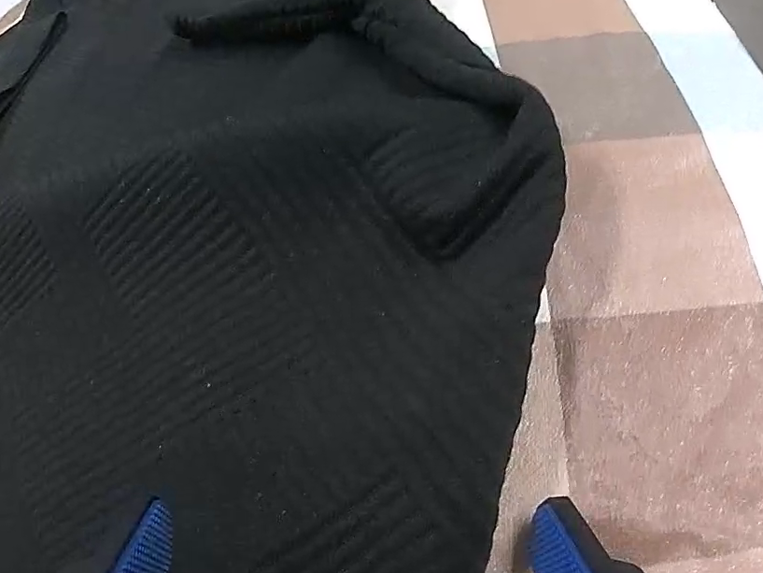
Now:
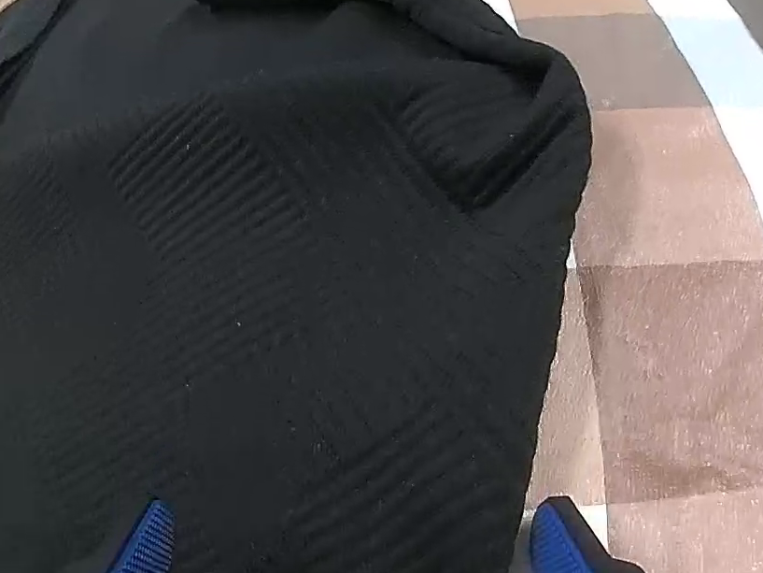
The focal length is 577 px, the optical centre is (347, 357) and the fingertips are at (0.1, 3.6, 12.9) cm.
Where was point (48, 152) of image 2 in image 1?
[27, 204]
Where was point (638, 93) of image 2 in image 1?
[623, 121]
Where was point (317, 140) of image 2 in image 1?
[284, 191]
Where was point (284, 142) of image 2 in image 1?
[251, 194]
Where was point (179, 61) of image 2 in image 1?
[159, 99]
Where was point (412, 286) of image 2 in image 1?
[374, 352]
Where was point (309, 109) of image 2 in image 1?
[276, 158]
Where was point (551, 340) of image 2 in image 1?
[515, 406]
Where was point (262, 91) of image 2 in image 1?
[229, 140]
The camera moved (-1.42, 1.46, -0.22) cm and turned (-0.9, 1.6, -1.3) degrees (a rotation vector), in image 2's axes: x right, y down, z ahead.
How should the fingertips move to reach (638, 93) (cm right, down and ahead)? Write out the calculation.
In image 1: (623, 121)
Lens distortion: too large to triangulate
Estimated depth ≈ 18.1 cm
Right of the camera ≈ 11.0 cm
Down from the camera ≈ -10.0 cm
Offset = (right, down, depth) - fingertips = (11.0, -10.0, 18.1) - (0.1, 3.6, 12.9) = (10.9, -13.6, 5.2) cm
Between the fingers? no
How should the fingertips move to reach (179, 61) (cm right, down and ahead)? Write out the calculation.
In image 1: (159, 99)
Lens distortion: noticeable, but triangulation still works here
Corrected for the turn = (159, 99) rotated by (0.9, -1.6, 1.3) degrees = (146, 81)
Disparity in x = 146 - 179 = -33 px
Pixels from centre = 146 - 347 = -201 px
Depth = (focal length × move right - pixels from centre × move ahead) / disparity = (577 × (-1.42) - (-201) × (-0.22)) / (-33) = (-819.34 - 44.22) / (-33) = -863.56 / (-33) = 26.2 cm
Right of the camera ≈ -8.7 cm
Down from the camera ≈ -15.4 cm
Offset = (right, down, depth) - fingertips = (-8.7, -15.4, 26.2) - (0.1, 3.6, 12.9) = (-8.8, -19.0, 13.3) cm
Between the fingers? no
